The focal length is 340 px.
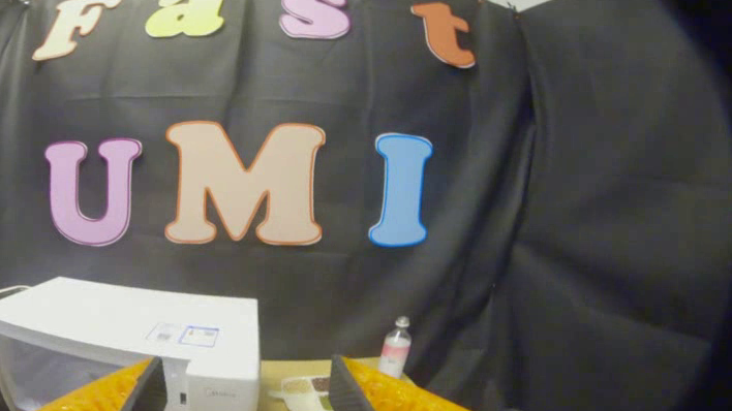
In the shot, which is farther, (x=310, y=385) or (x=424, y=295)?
(x=424, y=295)

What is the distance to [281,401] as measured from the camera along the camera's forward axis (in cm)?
53.6

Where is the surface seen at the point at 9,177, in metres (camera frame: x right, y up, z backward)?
(-0.895, 0.109, -0.474)

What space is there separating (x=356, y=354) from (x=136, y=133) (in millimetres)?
850

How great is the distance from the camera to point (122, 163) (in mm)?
603

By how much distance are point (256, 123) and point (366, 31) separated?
42.7cm

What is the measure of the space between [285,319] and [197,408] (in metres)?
0.47

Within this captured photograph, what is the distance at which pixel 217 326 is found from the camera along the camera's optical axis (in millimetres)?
402

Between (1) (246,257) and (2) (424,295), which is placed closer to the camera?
(1) (246,257)

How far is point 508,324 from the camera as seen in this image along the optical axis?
0.88 metres

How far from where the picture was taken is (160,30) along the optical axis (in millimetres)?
631

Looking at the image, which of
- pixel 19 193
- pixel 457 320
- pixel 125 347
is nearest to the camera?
pixel 125 347

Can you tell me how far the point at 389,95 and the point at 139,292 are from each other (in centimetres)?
76.0

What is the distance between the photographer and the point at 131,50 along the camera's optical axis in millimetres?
604

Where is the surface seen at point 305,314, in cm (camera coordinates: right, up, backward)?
(-13.5, -30.1, -75.5)

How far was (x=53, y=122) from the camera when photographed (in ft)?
1.74

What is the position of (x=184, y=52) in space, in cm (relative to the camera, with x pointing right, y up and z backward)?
(-41.1, 45.2, -65.2)

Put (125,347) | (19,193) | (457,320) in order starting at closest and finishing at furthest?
(125,347)
(19,193)
(457,320)

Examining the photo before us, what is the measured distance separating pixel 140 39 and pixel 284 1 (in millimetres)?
409

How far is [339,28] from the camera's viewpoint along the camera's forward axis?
2.518 feet

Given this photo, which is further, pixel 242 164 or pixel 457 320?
pixel 457 320

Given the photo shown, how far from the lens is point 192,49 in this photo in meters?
0.66

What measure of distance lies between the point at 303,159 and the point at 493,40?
2.577 feet
